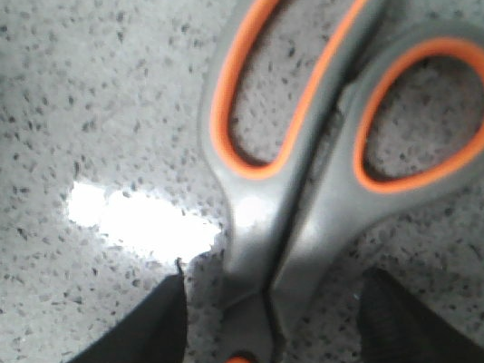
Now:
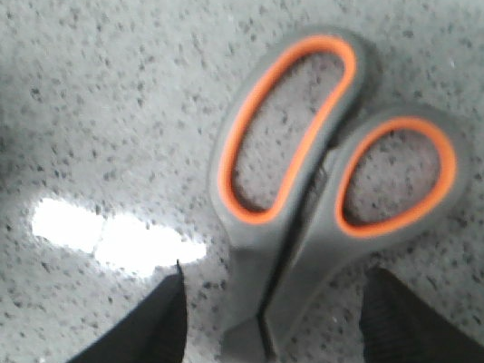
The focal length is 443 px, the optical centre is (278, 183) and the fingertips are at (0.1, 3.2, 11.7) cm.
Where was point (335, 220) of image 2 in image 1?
[353, 175]
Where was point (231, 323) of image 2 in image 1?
[232, 299]
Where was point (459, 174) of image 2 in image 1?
out of view
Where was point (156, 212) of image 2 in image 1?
[143, 169]
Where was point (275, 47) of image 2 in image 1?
out of view
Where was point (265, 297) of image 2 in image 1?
[270, 268]
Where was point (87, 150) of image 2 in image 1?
[63, 96]
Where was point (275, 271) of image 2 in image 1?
[281, 237]
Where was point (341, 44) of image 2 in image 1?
out of view
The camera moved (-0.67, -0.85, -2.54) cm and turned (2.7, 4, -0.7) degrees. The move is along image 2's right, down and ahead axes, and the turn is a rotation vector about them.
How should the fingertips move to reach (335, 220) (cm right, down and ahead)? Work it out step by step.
In image 1: (353, 175)
Lens distortion: small
Corrected for the turn = (353, 175) rotated by (-2.7, -4, 0.7) degrees = (321, 197)
Parallax in y = 197 - 220 = -23 px
Pixels from centre = 197 - 183 = 14 px
Depth = (focal length * move down - pixels from centre * move ahead) / parallax = (443 * (-0.85) - 14 * (-2.54)) / (-23) = (-376.55 - (-35.56)) / (-23) = -340.99 / (-23) = 14.8 cm
Right of the camera = (x - centre x) * depth / focal length = (335 - 278) * 14.8 / 443 = 1.9 cm
Down from the camera = (y - centre y) * depth / focal length = (220 - 183) * 14.8 / 443 = 1.2 cm
Offset = (right, down, depth) - fingertips = (1.9, 1.2, 14.8) - (0.1, 3.2, 11.7) = (1.8, -2.0, 3.1) cm
Between the fingers? no
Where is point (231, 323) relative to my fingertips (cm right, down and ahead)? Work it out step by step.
In image 1: (232, 299)
Lens distortion: small
Corrected for the turn = (232, 299) rotated by (-2.7, -4, 0.7) degrees = (198, 322)
Parallax in x = 198 - 231 = -33 px
Pixels from centre = 198 - 278 = -80 px
Depth = (focal length * move right - pixels from centre * move ahead) / parallax = (443 * (-0.67) - (-80) * (-2.54)) / (-33) = (-296.81 - 203.2) / (-33) = -500.01 / (-33) = 15.2 cm
Right of the camera = (x - centre x) * depth / focal length = (231 - 278) * 15.2 / 443 = -1.6 cm
Down from the camera = (y - centre y) * depth / focal length = (323 - 183) * 15.2 / 443 = 4.8 cm
Offset = (right, down, depth) - fingertips = (-1.6, 4.8, 15.2) - (0.1, 3.2, 11.7) = (-1.7, 1.6, 3.5) cm
Between the fingers? no
